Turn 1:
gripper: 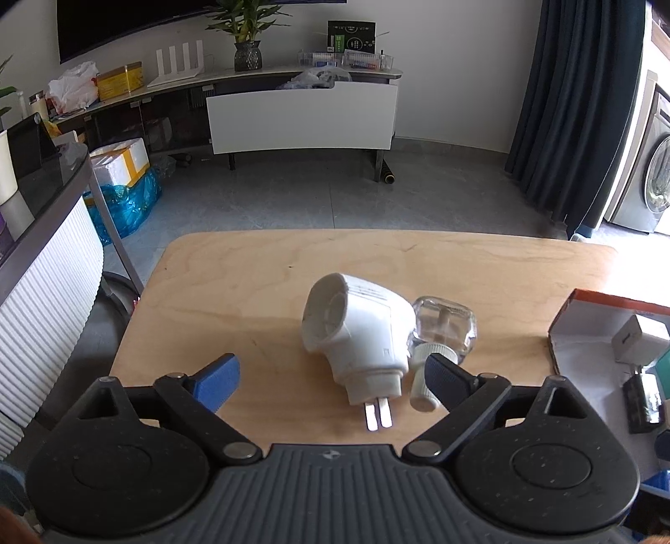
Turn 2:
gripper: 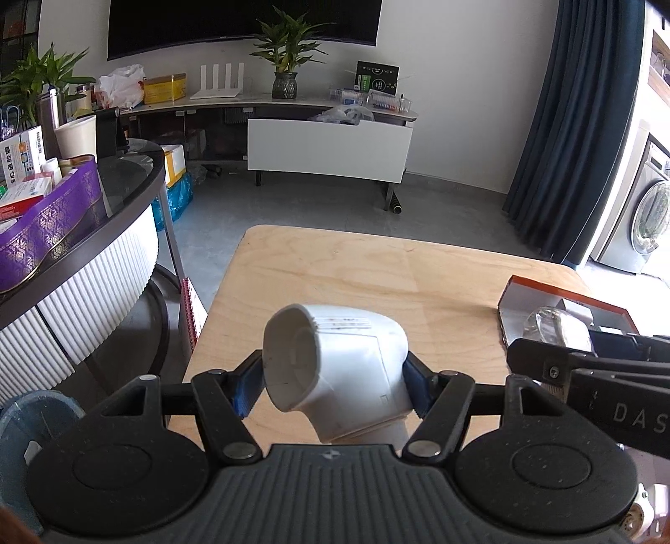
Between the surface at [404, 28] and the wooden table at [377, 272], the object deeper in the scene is the surface at [404, 28].
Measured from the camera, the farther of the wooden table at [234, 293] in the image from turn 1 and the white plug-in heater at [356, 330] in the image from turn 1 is the wooden table.
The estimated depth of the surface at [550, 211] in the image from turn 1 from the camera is 1.18 meters.
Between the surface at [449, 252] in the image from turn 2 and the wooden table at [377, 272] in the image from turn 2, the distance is 0.13 meters.
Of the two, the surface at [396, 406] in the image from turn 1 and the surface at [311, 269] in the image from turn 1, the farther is the surface at [311, 269] in the image from turn 1.
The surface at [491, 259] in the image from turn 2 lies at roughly 0.44 meters from the camera.
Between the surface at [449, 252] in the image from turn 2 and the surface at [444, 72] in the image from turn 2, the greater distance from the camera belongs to the surface at [444, 72] in the image from turn 2.
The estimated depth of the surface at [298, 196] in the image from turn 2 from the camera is 1.37 meters.
